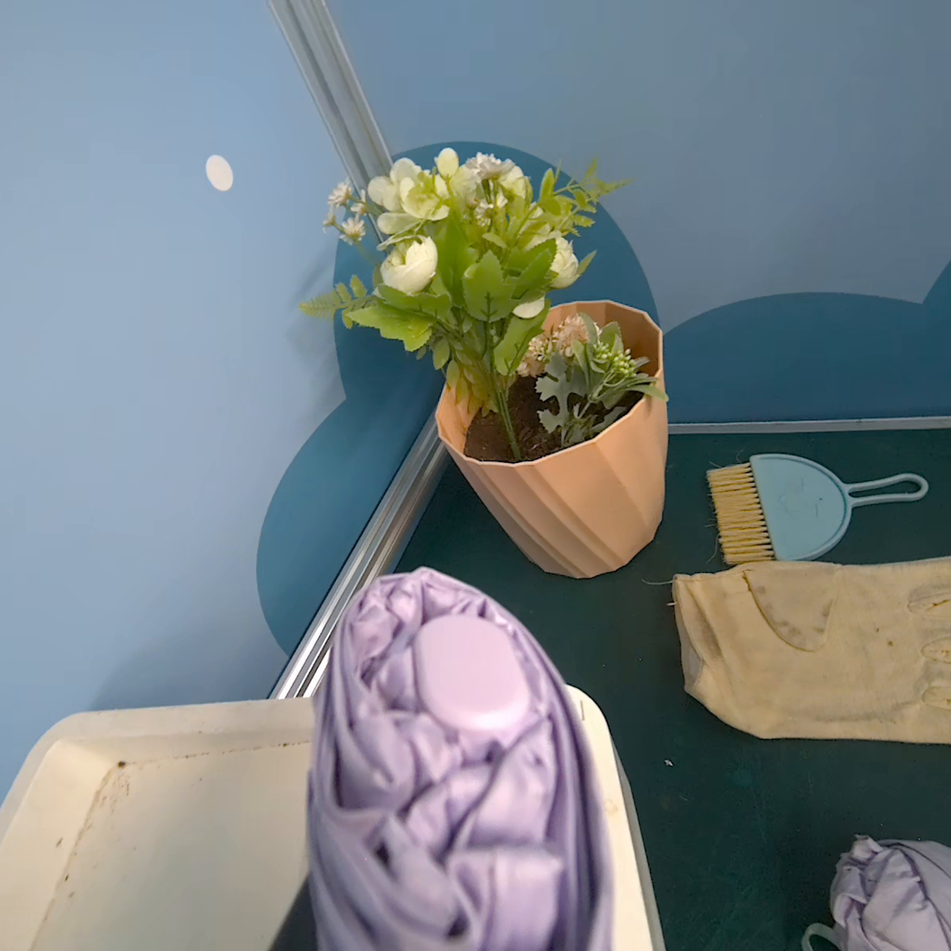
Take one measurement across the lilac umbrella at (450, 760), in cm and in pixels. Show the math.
Real span ~ 4.2 cm
Opposite edges: (313, 760), (590, 760)
Apparent span = 590 - 313 = 277 px
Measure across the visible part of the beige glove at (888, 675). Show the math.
Real span ~ 12.9 cm
Opposite edges: (886, 739), (894, 564)
Apparent span = sqrt((894 - 886)**2 + (739 - 564)**2) = 175 px
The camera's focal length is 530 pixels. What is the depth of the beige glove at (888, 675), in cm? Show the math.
Distance from the camera = focal length * real span / apparent span = 530 * 12.9 / 175 = 39.1 cm
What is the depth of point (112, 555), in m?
0.403
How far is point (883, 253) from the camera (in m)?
0.439
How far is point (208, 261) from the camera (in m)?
0.440
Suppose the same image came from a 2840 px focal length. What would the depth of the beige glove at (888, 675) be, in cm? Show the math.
Distance from the camera = focal length * real span / apparent span = 2840 * 12.9 / 175 = 209.3 cm
